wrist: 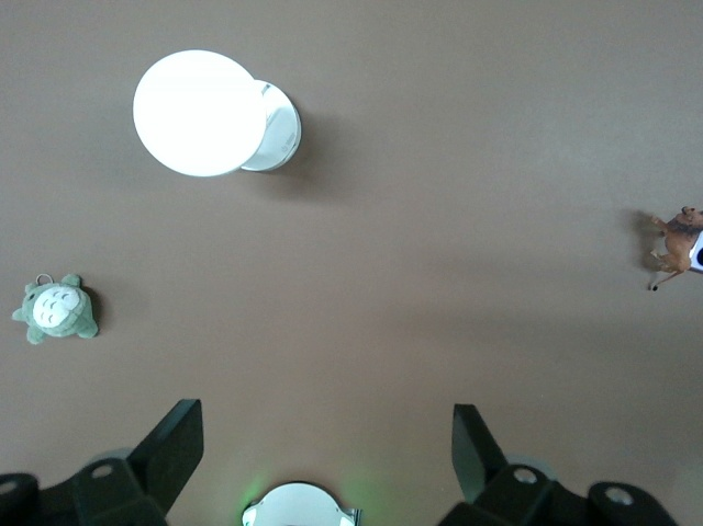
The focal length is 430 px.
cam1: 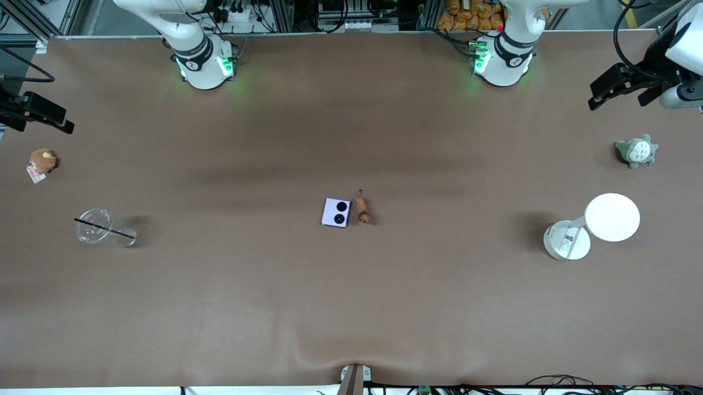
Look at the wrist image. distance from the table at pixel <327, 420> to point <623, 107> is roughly 642 mm
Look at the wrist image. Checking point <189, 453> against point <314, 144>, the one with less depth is point <189, 453>.
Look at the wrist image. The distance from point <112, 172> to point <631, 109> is 744 mm.
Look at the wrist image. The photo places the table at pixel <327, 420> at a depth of 689 mm.
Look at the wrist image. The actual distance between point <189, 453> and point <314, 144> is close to 520 mm.
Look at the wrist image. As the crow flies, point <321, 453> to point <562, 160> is 590 mm.
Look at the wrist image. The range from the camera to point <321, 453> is 702 mm.
